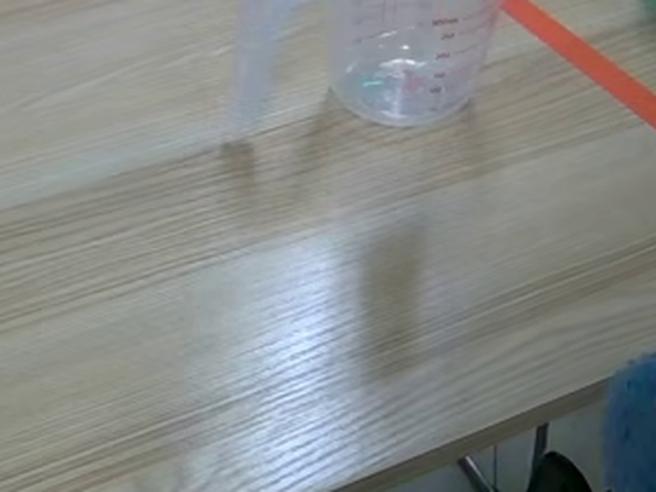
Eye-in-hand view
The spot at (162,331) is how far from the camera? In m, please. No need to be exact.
Roughly 0.36 m
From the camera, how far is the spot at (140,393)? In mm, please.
Roughly 335 mm
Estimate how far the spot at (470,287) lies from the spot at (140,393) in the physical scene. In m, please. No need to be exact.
Roughly 0.15 m
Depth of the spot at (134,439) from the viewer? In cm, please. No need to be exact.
Roughly 32 cm
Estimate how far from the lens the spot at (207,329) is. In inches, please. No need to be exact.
Roughly 14 in
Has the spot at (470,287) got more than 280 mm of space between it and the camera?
Yes
